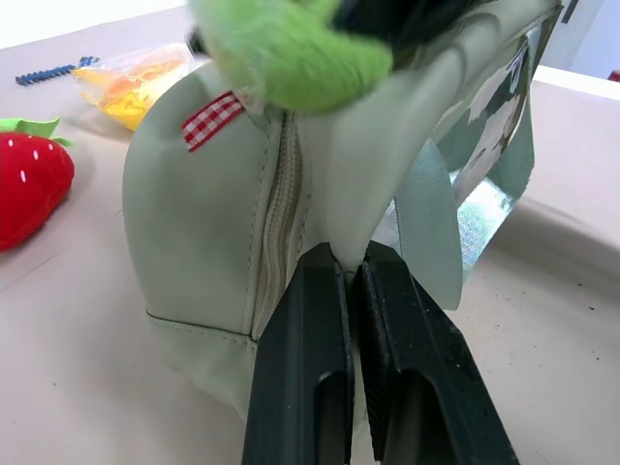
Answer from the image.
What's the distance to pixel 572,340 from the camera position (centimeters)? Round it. Around 23 cm.
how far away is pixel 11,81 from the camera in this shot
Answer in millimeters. About 415 mm.
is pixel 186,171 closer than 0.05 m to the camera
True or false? False.
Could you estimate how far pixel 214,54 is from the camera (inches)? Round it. It's roughly 3 in from the lens.
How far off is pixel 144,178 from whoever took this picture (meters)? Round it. It's roughly 0.12 m from the lens.
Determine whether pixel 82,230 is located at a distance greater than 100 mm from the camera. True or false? True.
